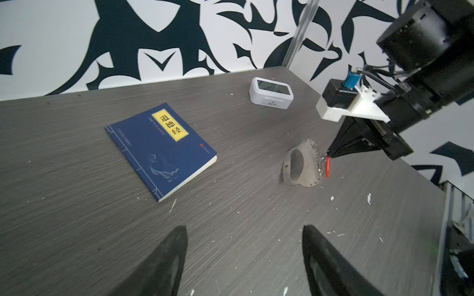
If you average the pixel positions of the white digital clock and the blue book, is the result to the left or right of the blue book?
right
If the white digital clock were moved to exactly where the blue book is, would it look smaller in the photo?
no
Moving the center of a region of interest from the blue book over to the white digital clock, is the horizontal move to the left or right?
right
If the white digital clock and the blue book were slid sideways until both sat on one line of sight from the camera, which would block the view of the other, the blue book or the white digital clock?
the blue book
